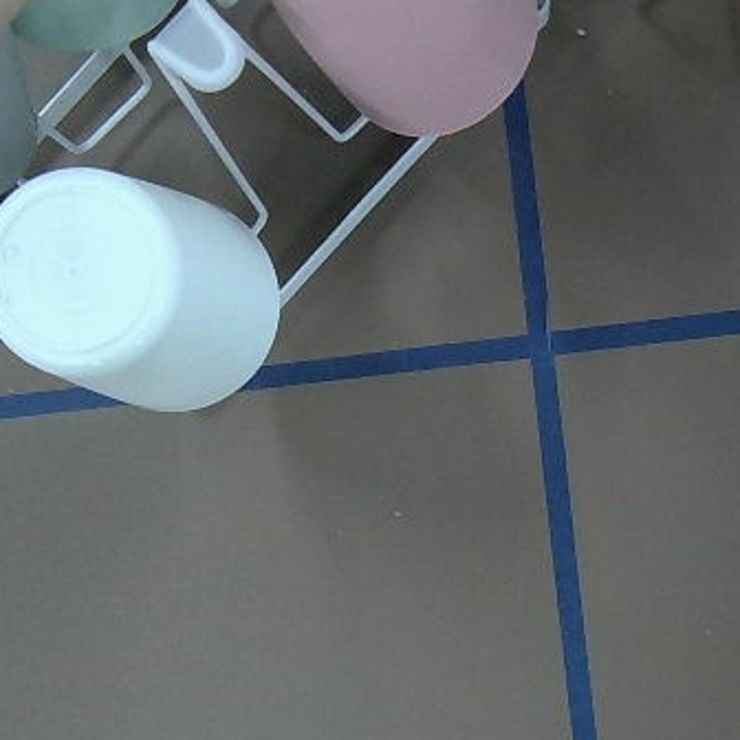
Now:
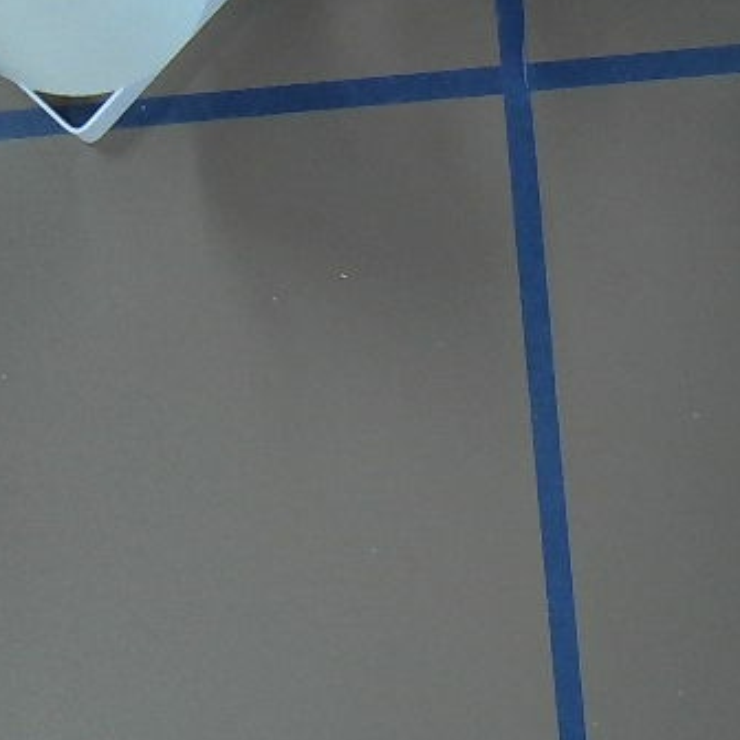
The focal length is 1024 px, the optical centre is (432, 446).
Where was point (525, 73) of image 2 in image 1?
[548, 340]
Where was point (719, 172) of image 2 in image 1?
[721, 420]
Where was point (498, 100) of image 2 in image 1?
[526, 363]
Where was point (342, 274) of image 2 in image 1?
[396, 512]
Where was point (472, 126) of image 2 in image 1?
[504, 386]
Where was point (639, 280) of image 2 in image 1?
[653, 514]
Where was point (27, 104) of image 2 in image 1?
hidden
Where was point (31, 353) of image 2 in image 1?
[141, 580]
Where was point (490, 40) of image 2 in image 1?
[518, 314]
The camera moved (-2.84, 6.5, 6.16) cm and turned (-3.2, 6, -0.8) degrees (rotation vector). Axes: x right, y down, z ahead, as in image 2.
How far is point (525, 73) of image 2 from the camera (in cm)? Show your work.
In image 1: (548, 340)
Lens distortion: small
With the camera's turn undone = (548, 340) rotated by (3.2, -6, 0.8) degrees = (443, 284)
Parallax in y = 284 - 73 = 211 px
Pixels from centre = 284 - 446 = -162 px
Depth = (focal length · move down - pixels from centre · move ahead) / parallax = (1024 · 6.5 - (-162) · 6.16) / 211 = (6656 - (-997.92)) / 211 = 7653.92 / 211 = 36.3 cm
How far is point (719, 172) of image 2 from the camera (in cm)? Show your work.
In image 1: (721, 420)
Lens distortion: small
With the camera's turn undone = (721, 420) rotated by (3.2, -6, 0.8) degrees = (609, 367)
Parallax in y = 367 - 172 = 195 px
Pixels from centre = 367 - 446 = -79 px
Depth = (focal length · move down - pixels from centre · move ahead) / parallax = (1024 · 6.5 - (-79) · 6.16) / 195 = (6656 - (-486.64)) / 195 = 7142.64 / 195 = 36.6 cm
